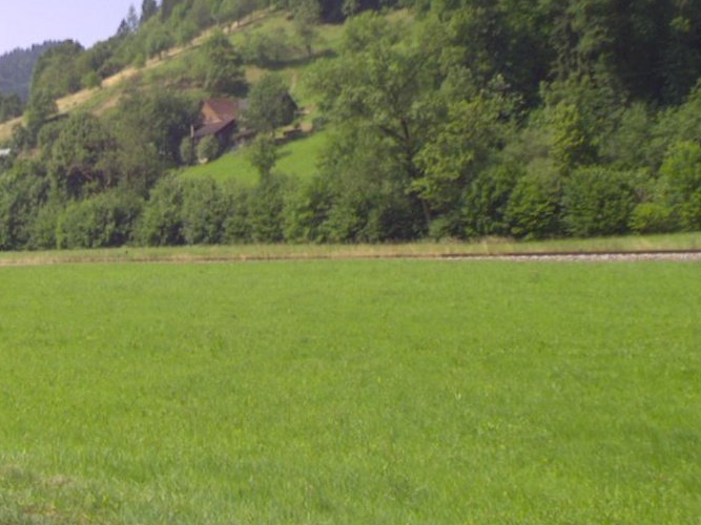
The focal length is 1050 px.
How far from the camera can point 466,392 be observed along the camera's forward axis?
2068 cm

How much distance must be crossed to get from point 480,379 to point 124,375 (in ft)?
28.5

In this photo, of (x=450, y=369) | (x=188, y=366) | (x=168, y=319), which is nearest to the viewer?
(x=450, y=369)

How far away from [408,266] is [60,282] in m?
20.8

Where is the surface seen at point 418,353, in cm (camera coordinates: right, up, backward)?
(151, -215, -2682)

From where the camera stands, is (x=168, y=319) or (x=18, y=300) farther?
(x=18, y=300)

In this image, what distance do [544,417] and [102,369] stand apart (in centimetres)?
1284

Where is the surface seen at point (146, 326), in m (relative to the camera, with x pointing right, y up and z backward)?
(-6.85, -2.11, -35.03)

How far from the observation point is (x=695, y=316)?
32.0m

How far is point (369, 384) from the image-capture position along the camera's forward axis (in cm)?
2199

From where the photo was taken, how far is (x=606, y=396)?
19405 millimetres

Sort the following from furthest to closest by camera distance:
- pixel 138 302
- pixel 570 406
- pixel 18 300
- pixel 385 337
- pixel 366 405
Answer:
pixel 18 300
pixel 138 302
pixel 385 337
pixel 366 405
pixel 570 406

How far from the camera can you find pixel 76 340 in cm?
3271

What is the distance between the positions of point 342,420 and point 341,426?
0.70ft

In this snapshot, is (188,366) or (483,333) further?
(483,333)

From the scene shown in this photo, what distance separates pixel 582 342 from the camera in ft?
88.9

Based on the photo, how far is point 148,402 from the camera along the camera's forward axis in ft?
69.3

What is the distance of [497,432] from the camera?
16105mm

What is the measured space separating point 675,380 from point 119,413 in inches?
405

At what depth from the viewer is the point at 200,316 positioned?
36.8 metres

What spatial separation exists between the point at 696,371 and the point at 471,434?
7.16m

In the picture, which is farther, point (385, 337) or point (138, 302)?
point (138, 302)

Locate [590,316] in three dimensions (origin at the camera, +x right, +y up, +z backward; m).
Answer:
(6.65, -1.52, -33.13)
